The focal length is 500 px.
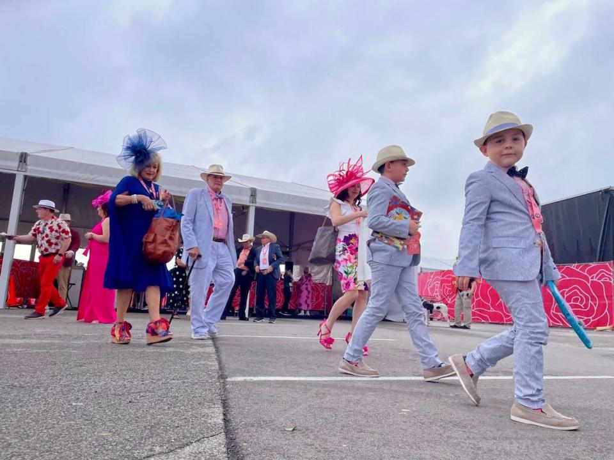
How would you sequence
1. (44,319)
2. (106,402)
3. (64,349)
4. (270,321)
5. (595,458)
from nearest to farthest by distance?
(595,458) < (106,402) < (64,349) < (44,319) < (270,321)

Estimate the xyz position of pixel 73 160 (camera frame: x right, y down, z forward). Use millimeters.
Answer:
(-4872, -1460, 10492)

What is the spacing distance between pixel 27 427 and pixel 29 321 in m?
5.72

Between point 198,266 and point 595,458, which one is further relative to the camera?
point 198,266

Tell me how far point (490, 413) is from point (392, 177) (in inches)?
70.3

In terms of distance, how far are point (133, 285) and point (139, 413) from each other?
2205 mm

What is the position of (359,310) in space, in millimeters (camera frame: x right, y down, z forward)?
(512, 789, 4949)

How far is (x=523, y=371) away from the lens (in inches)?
92.7

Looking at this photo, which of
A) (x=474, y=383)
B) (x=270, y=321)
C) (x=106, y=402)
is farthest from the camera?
(x=270, y=321)

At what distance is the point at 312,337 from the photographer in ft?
21.1

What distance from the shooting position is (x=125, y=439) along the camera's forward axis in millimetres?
1665

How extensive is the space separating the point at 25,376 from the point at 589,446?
2.66m

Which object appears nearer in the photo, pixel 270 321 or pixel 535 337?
pixel 535 337

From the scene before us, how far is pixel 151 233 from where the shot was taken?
4055 mm

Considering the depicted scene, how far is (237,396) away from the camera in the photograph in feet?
7.79

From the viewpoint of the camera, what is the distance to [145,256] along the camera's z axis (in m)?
4.04

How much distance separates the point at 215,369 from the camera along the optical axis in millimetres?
3092

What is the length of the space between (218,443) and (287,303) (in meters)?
12.0

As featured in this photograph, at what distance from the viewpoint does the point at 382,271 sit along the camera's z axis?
342cm

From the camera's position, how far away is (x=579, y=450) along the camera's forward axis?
188cm

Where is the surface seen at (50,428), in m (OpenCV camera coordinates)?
(-0.89, 0.69, 1.75)

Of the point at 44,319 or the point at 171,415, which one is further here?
the point at 44,319

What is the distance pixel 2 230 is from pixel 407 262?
15.9 m
